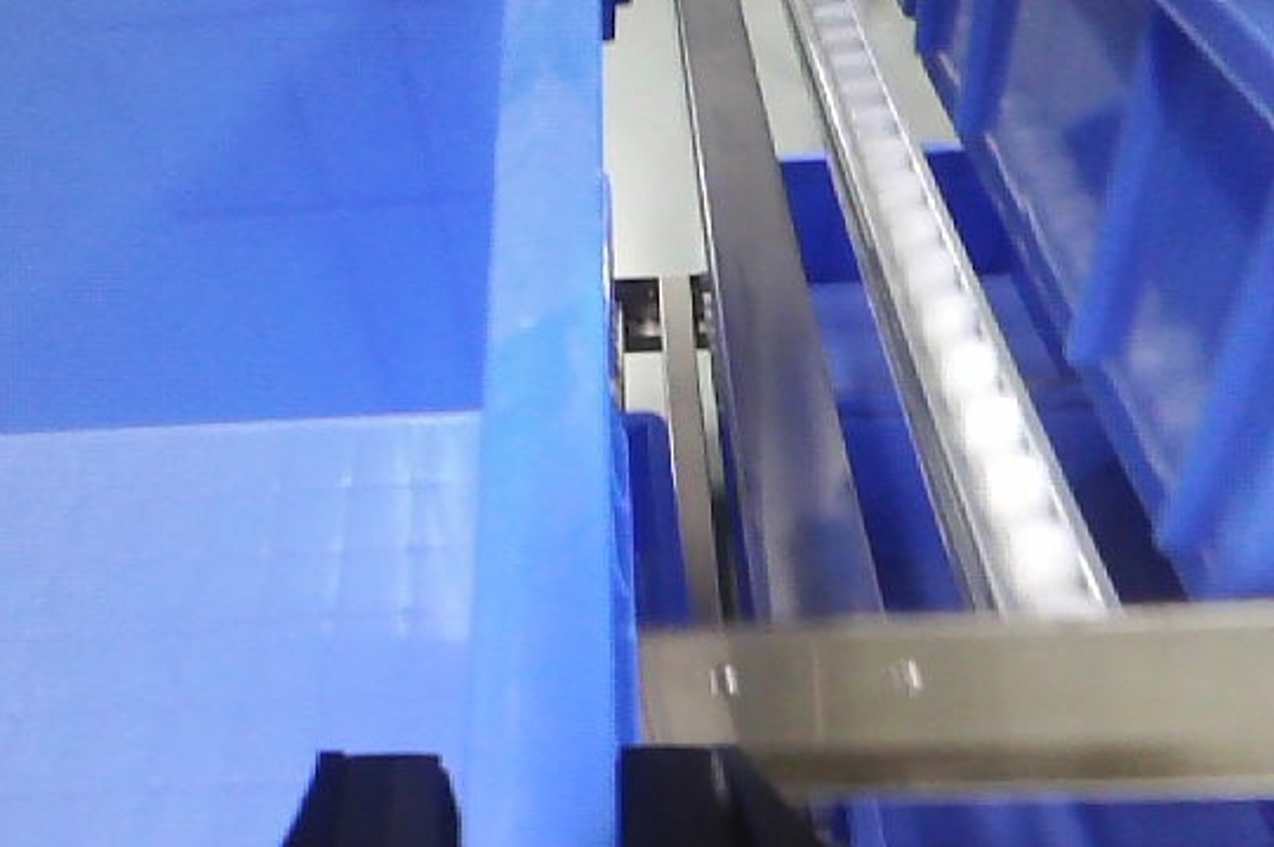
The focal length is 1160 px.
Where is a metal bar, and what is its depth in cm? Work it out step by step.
Position in the image: (1145, 699)
Endpoints: (958, 617), (958, 789)
Size in pixels = 789 - 617 = 172 px
Physical size ≈ 5.5 cm
Depth = focal length · physical size / size in pixels = 1160 · 5.5 / 172 = 37.1 cm
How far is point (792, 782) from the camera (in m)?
0.366
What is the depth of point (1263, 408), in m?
0.339
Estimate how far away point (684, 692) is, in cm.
35.4
